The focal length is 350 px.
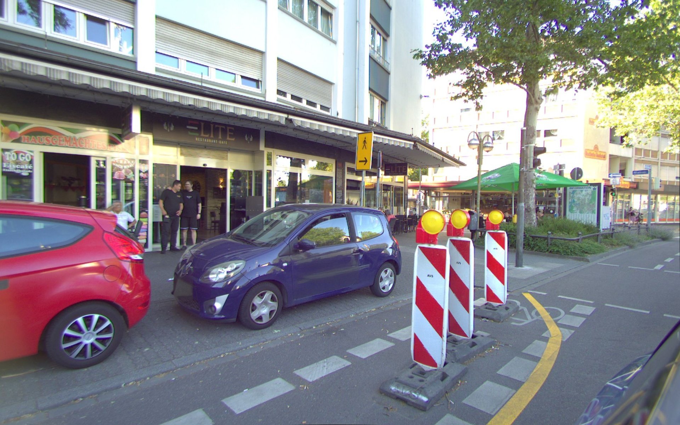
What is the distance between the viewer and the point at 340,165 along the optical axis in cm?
1389

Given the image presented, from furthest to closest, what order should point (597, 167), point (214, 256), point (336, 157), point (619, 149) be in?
point (619, 149) > point (597, 167) > point (336, 157) > point (214, 256)

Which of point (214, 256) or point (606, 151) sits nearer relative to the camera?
point (214, 256)

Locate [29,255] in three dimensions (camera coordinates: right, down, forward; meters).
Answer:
(-2.55, 0.37, 2.93)

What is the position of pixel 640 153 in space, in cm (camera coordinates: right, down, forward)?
(2886, -498, 3324)

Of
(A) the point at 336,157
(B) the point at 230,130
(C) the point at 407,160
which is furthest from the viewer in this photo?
(C) the point at 407,160

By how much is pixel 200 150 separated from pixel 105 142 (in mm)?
2541

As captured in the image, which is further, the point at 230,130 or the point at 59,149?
the point at 230,130

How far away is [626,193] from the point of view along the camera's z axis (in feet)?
107

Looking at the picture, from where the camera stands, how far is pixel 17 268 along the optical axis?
2848 mm

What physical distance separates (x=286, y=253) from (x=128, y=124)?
215 inches

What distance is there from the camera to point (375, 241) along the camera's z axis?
559cm

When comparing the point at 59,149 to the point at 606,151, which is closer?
the point at 59,149

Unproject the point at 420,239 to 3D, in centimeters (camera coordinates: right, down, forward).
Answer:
(75, 26, 308)

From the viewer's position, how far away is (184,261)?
14.7 feet

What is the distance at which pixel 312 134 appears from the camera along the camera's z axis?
11.4 meters

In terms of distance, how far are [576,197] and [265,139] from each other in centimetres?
1377

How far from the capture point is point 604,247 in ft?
36.2

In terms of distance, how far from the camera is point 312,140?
12414mm

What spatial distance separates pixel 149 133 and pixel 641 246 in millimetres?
16343

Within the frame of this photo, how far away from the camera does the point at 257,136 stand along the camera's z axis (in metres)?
10.6

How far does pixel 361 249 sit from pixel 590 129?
3230 cm

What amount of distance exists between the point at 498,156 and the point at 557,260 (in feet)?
82.0
